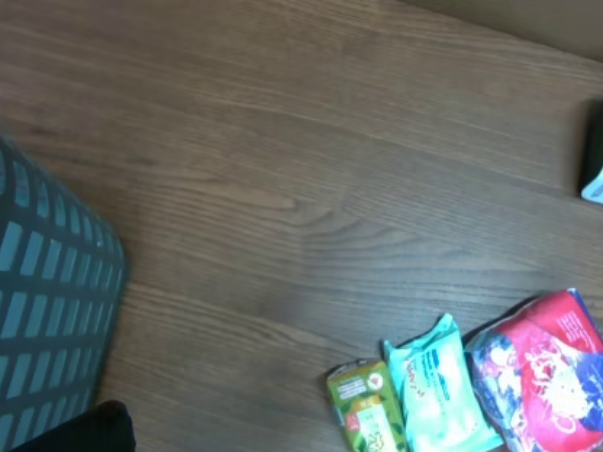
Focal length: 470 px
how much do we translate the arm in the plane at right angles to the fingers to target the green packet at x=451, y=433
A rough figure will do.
right 7 cm; down 26 cm
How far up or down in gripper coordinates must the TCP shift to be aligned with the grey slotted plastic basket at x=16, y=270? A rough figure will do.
down 4 cm
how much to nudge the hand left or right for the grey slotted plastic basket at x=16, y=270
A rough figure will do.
left 19 cm
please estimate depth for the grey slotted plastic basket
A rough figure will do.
approx. 25 cm
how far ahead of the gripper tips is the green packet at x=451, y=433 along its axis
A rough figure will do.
approx. 25 cm
